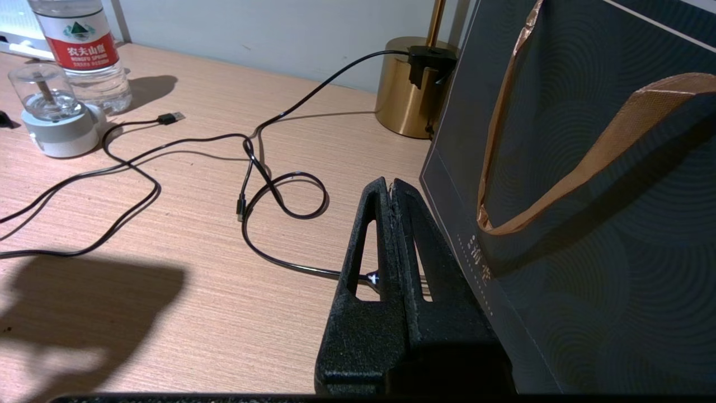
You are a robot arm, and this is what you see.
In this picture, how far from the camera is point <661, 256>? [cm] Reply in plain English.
16.4 cm, roughly.

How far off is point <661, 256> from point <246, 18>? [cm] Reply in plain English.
About 58.3 cm.

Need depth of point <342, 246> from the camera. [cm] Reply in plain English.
It's roughly 35.8 cm from the lens.

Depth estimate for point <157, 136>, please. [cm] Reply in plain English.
Looks like 43.9 cm.

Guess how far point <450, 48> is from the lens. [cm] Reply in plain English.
Approximately 49.8 cm.

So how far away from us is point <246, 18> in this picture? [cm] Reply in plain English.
Somewhere near 55.0 cm.

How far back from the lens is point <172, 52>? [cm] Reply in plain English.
It's 59.8 cm away.

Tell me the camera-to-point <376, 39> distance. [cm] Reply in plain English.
It's roughly 54.2 cm from the lens.

